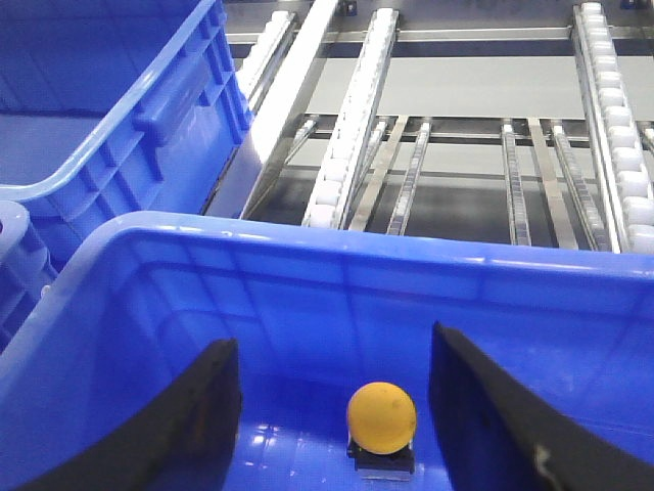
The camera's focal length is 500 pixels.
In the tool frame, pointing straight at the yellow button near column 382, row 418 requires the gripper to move down.
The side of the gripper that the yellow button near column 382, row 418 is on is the right.
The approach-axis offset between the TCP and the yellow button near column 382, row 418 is 0.12 metres.
